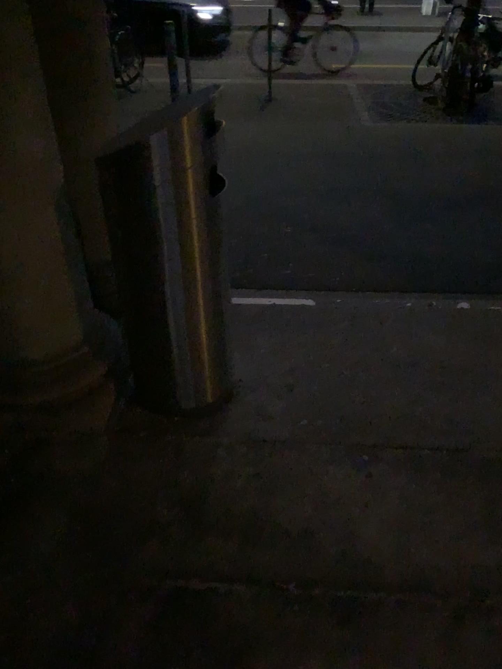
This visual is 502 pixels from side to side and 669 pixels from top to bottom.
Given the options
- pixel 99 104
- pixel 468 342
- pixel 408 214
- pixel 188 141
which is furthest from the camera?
pixel 408 214

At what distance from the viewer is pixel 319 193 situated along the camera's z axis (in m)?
4.20

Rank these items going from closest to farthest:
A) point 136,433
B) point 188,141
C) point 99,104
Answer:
point 188,141, point 136,433, point 99,104

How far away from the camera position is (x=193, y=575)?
58.1 inches

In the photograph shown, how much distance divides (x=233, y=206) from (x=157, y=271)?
2.43 metres

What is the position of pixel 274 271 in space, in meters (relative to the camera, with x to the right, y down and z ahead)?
(0.14, -0.32, 3.17)

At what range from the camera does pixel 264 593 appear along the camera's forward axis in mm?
1429

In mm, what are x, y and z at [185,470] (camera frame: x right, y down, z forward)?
(-206, 459, 1774)

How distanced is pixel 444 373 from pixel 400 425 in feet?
1.18

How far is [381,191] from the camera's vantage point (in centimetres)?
425

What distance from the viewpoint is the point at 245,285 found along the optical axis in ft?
9.94

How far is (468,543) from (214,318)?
3.27 feet

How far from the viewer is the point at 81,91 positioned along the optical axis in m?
2.04

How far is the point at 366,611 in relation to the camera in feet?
4.55

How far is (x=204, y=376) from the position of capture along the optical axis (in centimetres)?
190

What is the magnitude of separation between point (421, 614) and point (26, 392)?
4.50ft

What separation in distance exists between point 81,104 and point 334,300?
1.37 meters

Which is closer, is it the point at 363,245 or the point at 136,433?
the point at 136,433

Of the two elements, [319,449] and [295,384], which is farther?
[295,384]

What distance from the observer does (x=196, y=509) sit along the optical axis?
165 centimetres

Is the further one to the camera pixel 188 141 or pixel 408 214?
pixel 408 214

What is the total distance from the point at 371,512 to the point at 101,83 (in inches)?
70.3

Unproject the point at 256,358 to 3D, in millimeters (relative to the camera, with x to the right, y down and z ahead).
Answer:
(26, 125, 2248)
